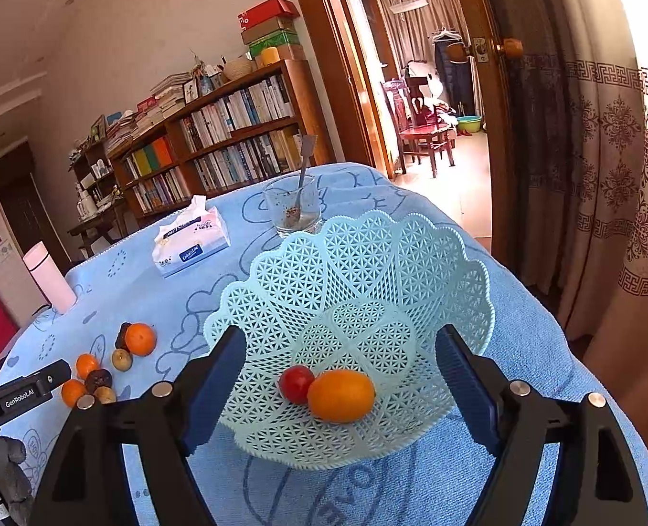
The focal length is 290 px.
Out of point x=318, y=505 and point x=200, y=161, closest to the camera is point x=318, y=505.
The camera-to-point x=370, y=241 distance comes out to 27 centimetres.
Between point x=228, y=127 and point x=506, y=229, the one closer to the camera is point x=506, y=229.
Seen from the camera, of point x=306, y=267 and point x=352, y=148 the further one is point x=352, y=148.
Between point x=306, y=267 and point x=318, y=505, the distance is 21 centimetres.
